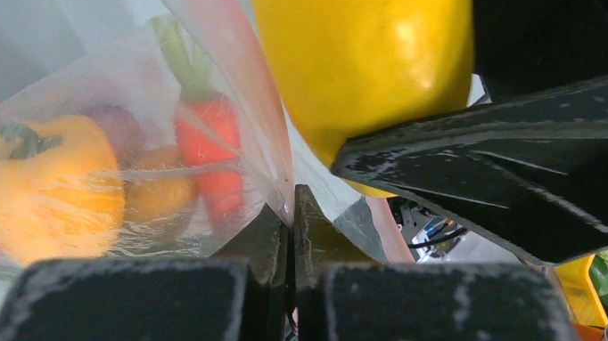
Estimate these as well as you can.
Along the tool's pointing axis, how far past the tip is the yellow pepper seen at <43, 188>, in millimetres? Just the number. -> 68
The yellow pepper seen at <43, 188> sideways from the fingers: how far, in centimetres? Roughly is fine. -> left by 18
